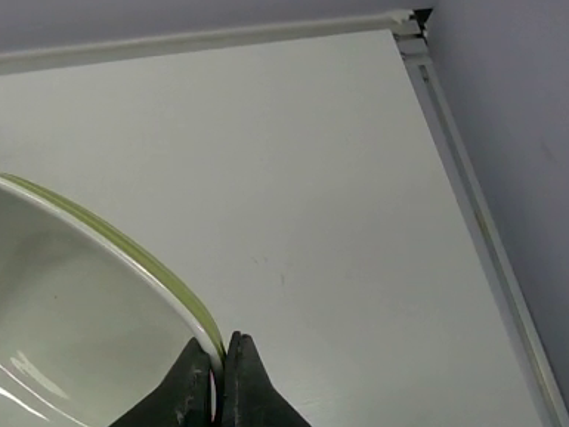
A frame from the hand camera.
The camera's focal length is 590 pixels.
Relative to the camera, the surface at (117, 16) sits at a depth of 0.64 m.
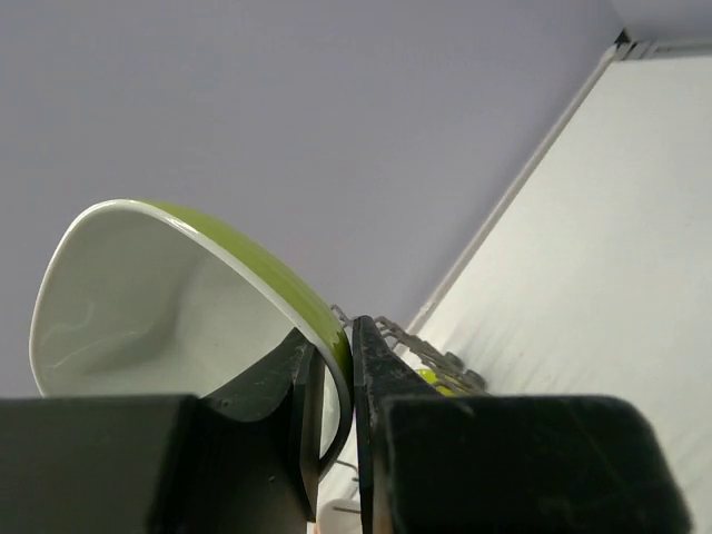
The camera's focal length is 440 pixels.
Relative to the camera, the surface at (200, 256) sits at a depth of 0.16 m.
